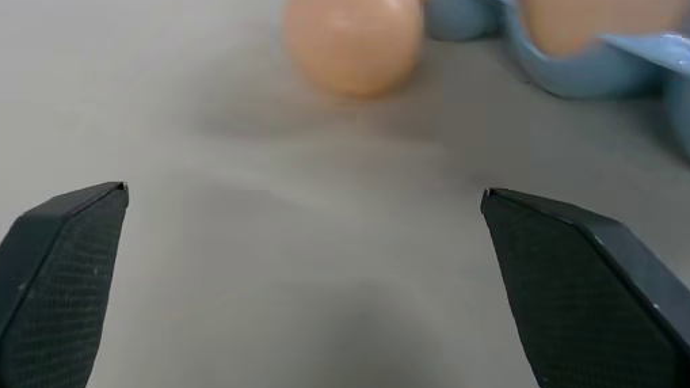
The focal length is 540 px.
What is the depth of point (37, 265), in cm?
6.5
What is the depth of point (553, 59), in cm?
14.1
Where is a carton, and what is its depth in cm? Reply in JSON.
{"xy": [595, 67], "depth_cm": 13.5}
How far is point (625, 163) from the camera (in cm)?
13.8
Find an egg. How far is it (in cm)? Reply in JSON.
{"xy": [353, 22], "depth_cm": 13.9}
